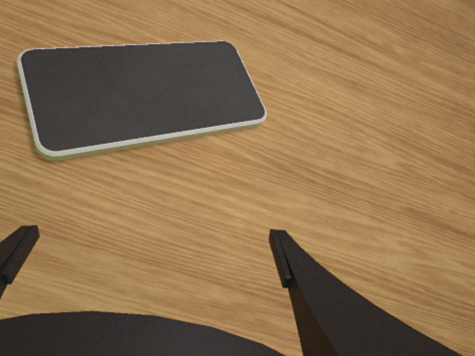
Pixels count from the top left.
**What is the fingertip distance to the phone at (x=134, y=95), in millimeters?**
approximately 121 mm

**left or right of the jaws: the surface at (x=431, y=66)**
right

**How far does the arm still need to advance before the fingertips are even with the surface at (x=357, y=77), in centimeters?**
approximately 21.3 cm

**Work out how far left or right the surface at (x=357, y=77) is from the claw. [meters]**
0.152 m to the right

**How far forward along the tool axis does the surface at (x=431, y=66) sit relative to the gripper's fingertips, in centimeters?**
approximately 26.3 cm

